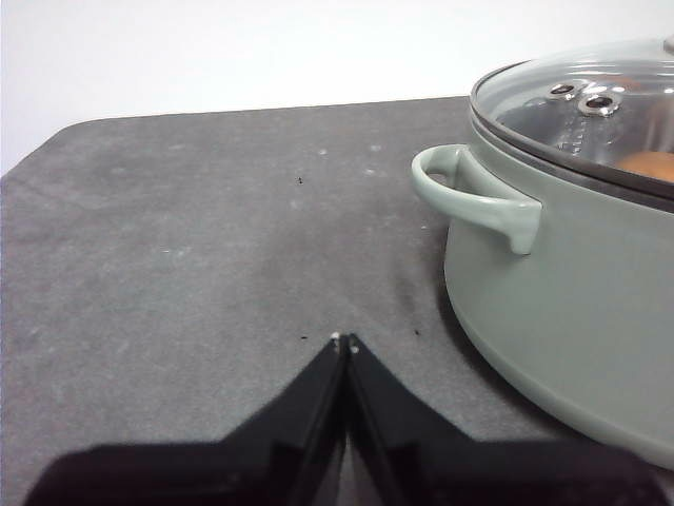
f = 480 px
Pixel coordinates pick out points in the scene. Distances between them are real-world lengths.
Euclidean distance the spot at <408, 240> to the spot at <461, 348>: 129 mm.
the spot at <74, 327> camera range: 324 mm.
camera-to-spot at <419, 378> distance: 275 mm.
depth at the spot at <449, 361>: 286 mm.
